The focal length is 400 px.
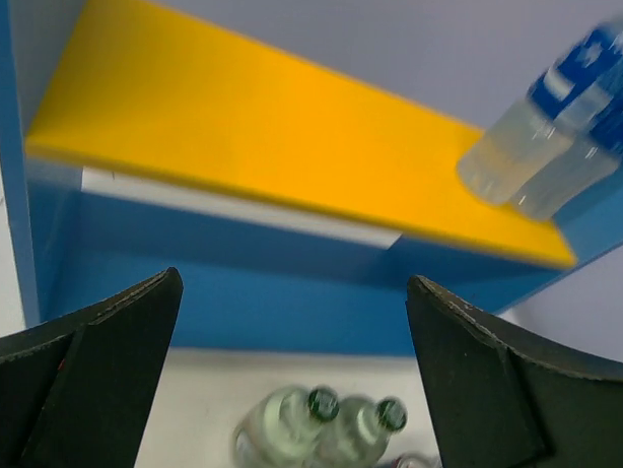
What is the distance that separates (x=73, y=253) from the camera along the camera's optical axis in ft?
1.491

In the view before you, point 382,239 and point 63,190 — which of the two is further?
point 382,239

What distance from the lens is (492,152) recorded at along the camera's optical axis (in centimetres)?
38.2

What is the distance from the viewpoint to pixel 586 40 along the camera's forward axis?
1.033ft

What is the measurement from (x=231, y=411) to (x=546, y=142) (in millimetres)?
421

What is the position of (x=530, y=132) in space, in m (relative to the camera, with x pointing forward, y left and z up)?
(0.354, -0.195, 0.091)

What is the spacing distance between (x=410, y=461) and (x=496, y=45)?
57.7 cm

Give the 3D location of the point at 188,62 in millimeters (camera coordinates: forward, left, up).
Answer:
(322, 101, 140)

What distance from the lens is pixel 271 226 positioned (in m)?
0.627

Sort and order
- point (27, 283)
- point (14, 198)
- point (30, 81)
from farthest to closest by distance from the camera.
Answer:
point (27, 283) > point (14, 198) > point (30, 81)

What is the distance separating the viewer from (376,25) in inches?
21.50

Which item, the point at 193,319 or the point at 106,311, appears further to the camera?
the point at 193,319

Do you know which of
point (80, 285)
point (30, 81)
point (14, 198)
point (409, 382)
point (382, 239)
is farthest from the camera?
point (382, 239)

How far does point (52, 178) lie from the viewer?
0.295 metres

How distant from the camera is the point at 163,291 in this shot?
0.134 meters

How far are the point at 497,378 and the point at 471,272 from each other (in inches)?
19.31

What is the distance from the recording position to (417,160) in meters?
0.407

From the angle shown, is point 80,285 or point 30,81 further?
point 80,285

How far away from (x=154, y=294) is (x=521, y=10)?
645 millimetres

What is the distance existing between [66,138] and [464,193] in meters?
0.349

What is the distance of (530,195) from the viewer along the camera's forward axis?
0.412 meters

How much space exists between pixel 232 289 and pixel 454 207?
298mm

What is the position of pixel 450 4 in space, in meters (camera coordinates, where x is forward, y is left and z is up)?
(0.536, -0.188, 0.311)
